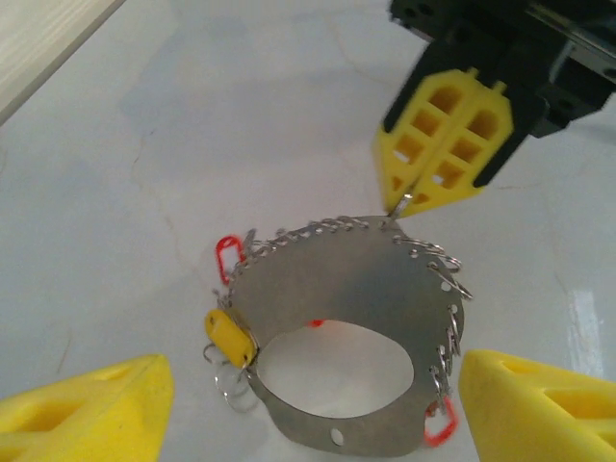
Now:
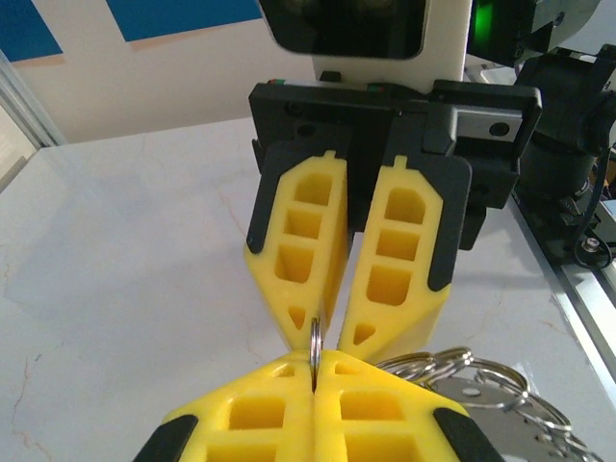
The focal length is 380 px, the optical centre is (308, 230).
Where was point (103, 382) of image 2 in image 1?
[204, 158]
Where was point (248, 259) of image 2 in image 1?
moved
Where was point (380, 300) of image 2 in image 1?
moved
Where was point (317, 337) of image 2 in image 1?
moved
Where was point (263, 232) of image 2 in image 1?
moved
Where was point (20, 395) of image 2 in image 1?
[138, 156]
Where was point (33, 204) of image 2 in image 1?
[150, 14]
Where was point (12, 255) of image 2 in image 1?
[132, 54]
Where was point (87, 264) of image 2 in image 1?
[196, 67]
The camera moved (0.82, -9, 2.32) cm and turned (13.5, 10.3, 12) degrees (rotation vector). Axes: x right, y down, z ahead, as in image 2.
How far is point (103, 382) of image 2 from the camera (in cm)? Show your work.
In image 1: (204, 158)
Lens distortion: small
With the camera's turn undone = (204, 158) rotated by (-13.5, -10.3, -12) degrees = (123, 278)
Shift in y = 278 - 382 = -104 px
Pixels from centre = 278 - 230 = 48 px
Depth = (focal length * move down - pixels from centre * move ahead) / shift = (380 * (-9) - 48 * 2.32) / (-104) = (-3420 - 111.36) / (-104) = -3531.36 / (-104) = 34.0 cm
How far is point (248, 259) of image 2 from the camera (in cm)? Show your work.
In image 1: it moved, so can't triangulate
Depth by eye: about 11.3 cm
